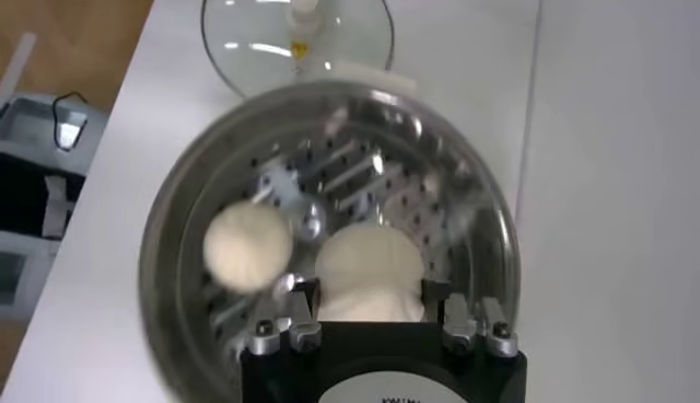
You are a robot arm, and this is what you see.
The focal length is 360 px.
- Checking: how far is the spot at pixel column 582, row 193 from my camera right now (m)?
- 0.584 m or so.
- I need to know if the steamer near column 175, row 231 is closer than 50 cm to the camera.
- Yes
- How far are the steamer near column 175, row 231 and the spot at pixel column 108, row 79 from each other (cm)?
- That's roughly 124.6 cm.
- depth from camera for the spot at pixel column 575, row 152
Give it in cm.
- 59.5 cm.
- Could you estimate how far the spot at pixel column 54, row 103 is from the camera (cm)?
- 96.3 cm.
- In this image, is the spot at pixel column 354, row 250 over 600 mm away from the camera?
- No
